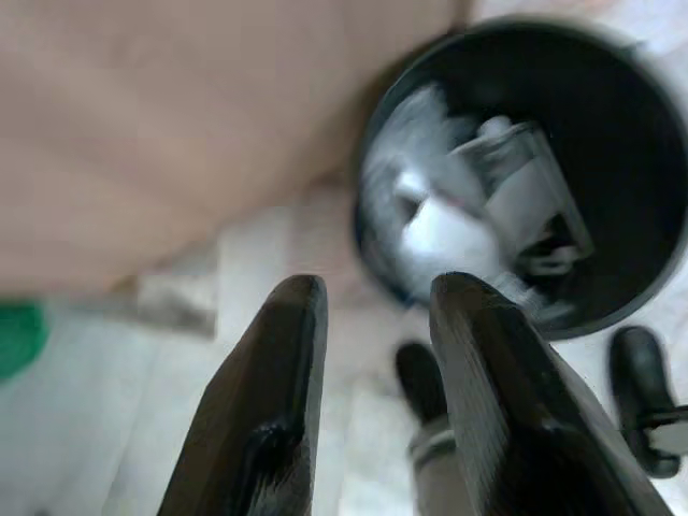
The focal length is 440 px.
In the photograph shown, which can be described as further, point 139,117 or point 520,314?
point 139,117

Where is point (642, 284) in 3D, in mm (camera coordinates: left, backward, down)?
(-229, -338, 24)

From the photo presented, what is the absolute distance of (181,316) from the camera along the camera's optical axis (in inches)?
29.81

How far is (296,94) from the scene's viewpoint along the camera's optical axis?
1.392ft

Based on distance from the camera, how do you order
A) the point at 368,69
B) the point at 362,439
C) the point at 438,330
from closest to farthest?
the point at 438,330 → the point at 368,69 → the point at 362,439

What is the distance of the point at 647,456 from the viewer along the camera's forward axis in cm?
56.9

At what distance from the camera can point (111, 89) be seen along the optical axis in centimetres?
30.4

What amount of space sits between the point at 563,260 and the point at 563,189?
0.091 metres

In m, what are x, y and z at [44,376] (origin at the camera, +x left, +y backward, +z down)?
(0.573, -0.821, 0.233)

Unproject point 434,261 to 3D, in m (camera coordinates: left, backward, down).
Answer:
(-0.085, -0.426, 0.007)

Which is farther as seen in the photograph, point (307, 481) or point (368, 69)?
point (368, 69)

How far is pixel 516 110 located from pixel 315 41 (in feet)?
0.886

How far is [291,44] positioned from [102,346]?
2.267 feet

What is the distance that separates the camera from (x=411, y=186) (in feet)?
1.389

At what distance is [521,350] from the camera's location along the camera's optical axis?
65mm

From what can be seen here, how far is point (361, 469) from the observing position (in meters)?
0.634

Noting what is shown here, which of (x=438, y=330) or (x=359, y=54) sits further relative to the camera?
(x=359, y=54)

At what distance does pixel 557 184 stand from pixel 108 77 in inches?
18.95

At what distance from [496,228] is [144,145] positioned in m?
0.411

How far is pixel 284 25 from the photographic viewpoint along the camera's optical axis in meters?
0.328

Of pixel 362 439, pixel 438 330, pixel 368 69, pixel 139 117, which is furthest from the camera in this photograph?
pixel 362 439

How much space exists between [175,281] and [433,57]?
0.573m

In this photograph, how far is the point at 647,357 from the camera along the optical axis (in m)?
0.585
